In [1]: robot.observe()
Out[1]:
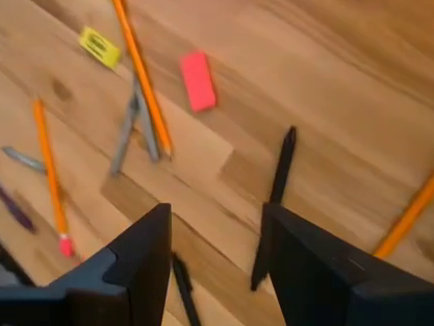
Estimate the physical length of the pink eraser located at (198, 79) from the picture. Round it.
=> 5 cm.
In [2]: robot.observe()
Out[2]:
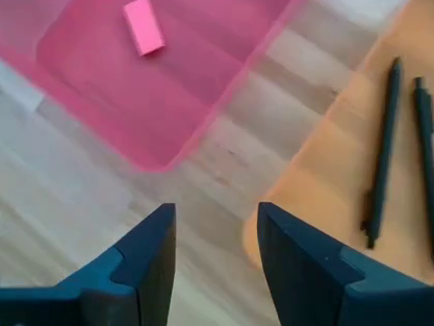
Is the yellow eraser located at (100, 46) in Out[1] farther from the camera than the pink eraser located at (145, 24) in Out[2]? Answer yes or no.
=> Yes.
